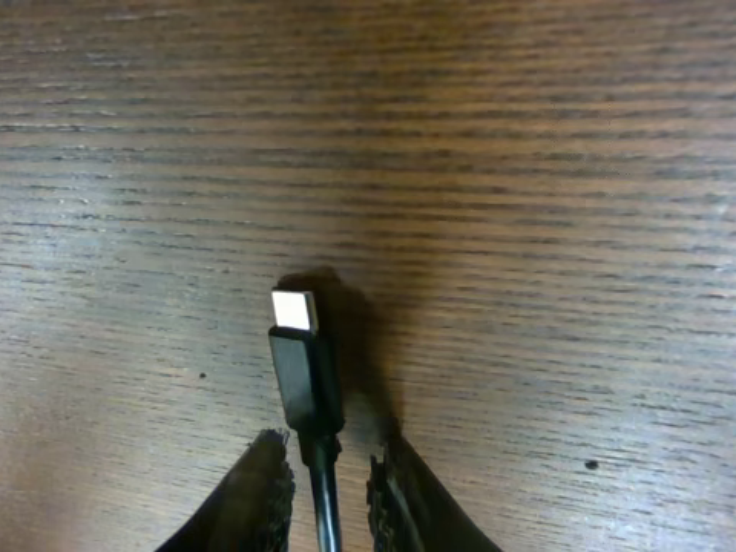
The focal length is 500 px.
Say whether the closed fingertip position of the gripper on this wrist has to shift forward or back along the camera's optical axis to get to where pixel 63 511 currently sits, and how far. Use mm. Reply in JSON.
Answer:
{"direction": "forward", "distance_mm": 52}

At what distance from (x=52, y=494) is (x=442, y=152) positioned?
0.15 meters

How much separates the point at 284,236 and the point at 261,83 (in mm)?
23

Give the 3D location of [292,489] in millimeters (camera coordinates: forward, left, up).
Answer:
(106, 16, -46)

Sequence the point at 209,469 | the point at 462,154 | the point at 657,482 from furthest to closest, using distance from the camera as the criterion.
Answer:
the point at 209,469 > the point at 657,482 > the point at 462,154

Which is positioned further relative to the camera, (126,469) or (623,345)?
(126,469)

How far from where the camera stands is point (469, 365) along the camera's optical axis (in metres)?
0.08

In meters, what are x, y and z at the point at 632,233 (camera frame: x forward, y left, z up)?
(0.065, -0.034, 0.005)

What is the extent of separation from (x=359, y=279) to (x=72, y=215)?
0.05 meters

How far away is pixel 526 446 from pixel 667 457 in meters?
0.02

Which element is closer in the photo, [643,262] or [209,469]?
[643,262]

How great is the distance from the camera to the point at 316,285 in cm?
8.0

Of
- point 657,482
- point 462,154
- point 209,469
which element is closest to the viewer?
point 462,154

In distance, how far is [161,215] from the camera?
7.9 cm

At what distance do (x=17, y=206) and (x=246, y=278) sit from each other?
0.04 m

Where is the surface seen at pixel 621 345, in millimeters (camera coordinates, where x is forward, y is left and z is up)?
(75, -37, -10)

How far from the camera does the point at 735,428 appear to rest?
0.257 feet

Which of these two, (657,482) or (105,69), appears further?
(657,482)

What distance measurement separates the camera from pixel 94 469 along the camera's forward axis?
128 millimetres

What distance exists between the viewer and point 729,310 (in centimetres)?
6.8

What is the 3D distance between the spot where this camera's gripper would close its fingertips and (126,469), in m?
0.07

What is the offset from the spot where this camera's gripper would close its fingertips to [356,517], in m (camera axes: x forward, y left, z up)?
(0.018, -0.004, -0.020)

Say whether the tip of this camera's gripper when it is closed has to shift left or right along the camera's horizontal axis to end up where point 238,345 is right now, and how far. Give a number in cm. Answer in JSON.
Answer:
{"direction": "left", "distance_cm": 1.8}

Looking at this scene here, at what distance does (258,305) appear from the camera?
85mm

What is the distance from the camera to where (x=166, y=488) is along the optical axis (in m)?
0.12

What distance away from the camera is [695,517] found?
0.296 feet
